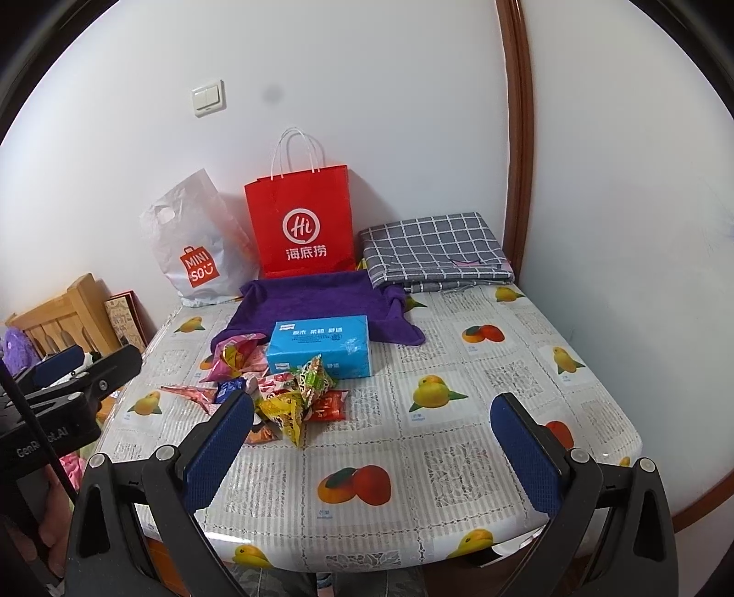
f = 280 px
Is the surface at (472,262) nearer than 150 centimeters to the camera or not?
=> Yes.
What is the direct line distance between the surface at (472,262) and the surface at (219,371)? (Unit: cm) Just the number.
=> 58.1
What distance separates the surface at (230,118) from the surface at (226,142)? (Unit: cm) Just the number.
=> 6.4
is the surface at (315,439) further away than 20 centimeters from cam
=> Yes.
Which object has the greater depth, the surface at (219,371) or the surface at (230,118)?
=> surface at (230,118)
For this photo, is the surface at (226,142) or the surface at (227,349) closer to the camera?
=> surface at (227,349)
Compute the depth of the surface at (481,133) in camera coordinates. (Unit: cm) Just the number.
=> 60.6
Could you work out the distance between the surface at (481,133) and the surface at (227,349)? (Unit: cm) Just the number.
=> 77.3
